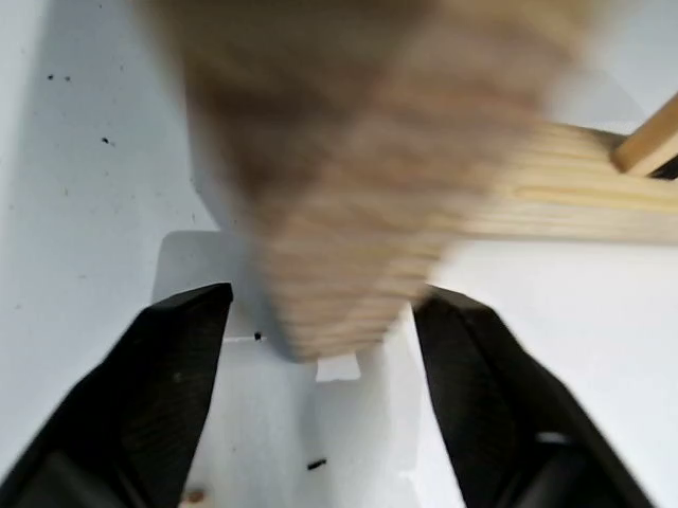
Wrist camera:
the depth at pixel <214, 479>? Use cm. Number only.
8.6
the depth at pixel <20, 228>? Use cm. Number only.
10.3
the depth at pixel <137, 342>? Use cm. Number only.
6.4
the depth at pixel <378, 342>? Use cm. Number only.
10.7
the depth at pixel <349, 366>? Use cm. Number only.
10.4
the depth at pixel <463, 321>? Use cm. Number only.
6.9
